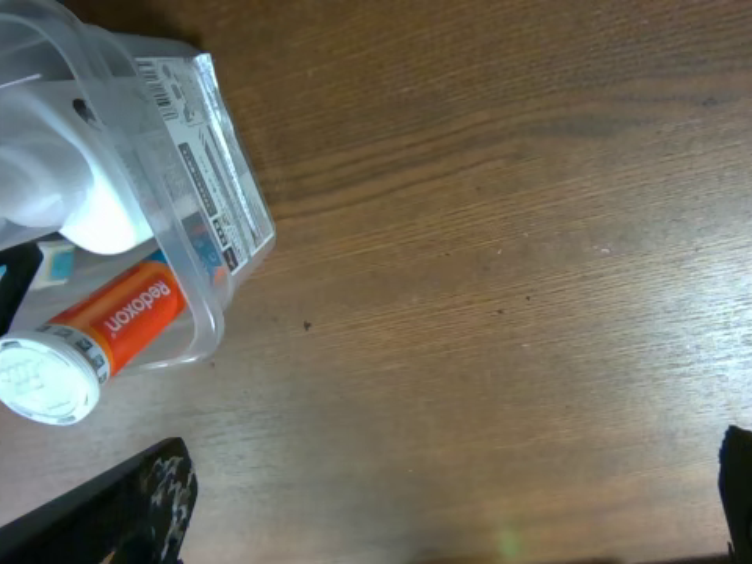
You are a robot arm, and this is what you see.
the container near <44, 77> horizontal offset from tool tip (cm; use signs: + is left): 14.3
up/down move to align with the container near <44, 77> (tool frame) (cm; positive means down): -6.2
the container near <44, 77> forward offset from the jaw tips along the approach axis (cm): 12.4
